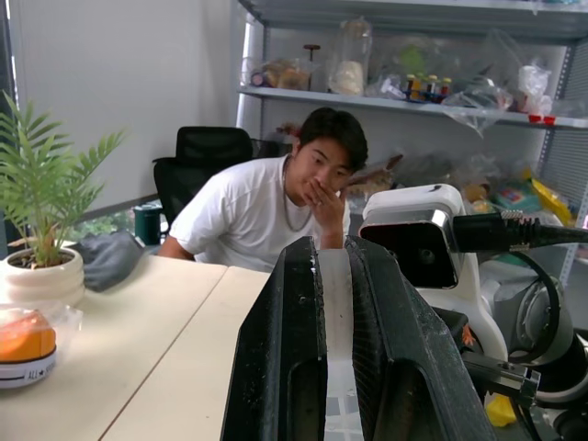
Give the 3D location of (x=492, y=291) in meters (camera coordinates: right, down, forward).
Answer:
(0.128, 0.045, 0.231)

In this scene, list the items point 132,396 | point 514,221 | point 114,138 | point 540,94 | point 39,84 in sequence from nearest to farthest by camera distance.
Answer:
point 514,221 < point 132,396 < point 114,138 < point 39,84 < point 540,94

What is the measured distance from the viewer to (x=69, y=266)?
0.482 m

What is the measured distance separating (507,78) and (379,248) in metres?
1.612

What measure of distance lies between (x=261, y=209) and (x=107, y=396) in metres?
0.697

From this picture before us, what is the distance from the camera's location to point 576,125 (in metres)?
1.270

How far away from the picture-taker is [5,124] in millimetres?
448

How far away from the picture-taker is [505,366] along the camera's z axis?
158mm

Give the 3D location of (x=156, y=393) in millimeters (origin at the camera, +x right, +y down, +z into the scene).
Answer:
(-148, 185, 385)

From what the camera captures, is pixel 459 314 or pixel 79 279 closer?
pixel 459 314

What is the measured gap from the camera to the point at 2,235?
0.829 metres

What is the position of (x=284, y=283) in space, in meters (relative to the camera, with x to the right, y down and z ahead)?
(-0.002, 0.013, 0.075)

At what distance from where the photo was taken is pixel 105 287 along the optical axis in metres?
0.563

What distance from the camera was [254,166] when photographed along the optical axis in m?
1.028

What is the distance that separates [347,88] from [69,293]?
1.283 metres

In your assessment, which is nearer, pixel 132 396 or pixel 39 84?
pixel 132 396

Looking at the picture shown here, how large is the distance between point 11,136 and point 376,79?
4.370 feet

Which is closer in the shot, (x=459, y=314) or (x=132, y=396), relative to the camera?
(x=459, y=314)

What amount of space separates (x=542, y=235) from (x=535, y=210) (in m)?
1.518

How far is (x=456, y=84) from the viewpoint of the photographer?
142.6 centimetres

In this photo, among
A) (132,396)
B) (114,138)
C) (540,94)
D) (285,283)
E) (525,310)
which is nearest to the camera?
(285,283)

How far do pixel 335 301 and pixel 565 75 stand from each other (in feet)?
6.106

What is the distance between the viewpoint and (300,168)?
0.913m
